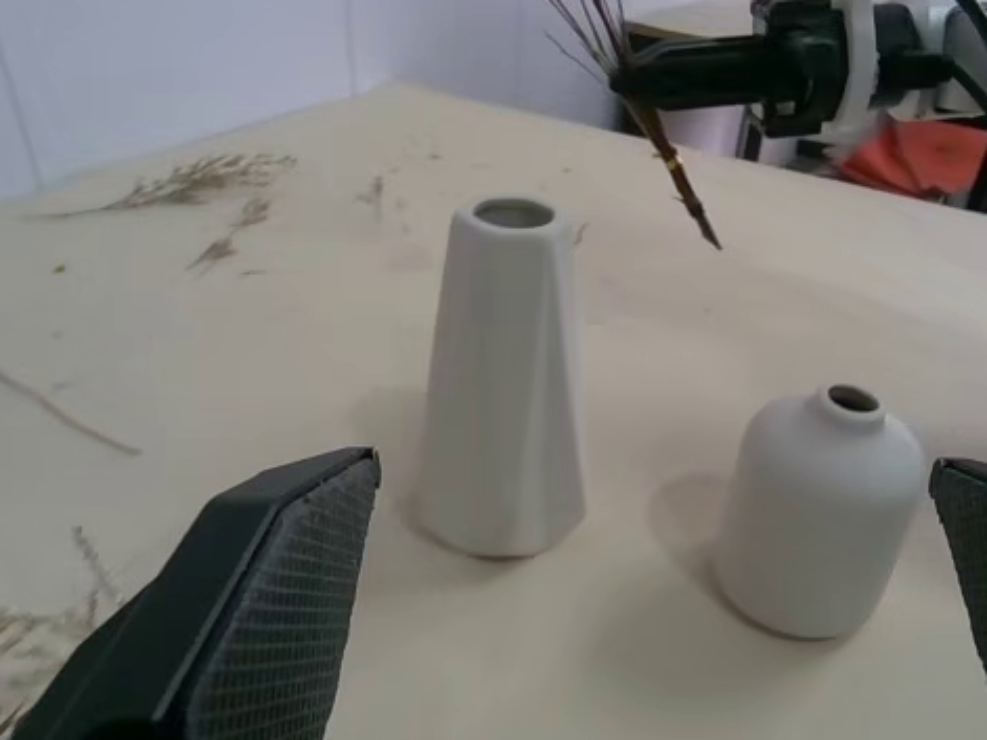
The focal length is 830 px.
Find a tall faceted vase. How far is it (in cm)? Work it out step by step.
Location: (501, 472)
Opposite edges: (499, 200), (499, 556)
Size in the image = 556 − 200 = 356 px
Real size ≈ 14.4 cm
Distance = focal length × real size / size in the image = 830 × 14.4 / 356 = 33.6 cm
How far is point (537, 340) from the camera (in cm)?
30.9
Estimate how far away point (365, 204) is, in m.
0.68
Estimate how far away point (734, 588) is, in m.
0.33
